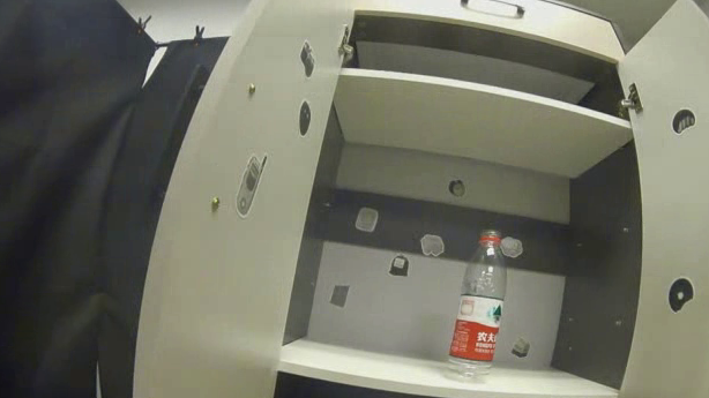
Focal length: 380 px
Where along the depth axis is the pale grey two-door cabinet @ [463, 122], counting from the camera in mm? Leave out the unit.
600
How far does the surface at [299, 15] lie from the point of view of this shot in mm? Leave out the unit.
324
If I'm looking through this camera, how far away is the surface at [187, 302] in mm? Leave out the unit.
198
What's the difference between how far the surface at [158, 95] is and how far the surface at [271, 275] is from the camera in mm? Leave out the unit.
705
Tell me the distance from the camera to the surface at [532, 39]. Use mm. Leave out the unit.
543
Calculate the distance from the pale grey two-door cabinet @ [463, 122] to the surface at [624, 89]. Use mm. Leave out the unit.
311
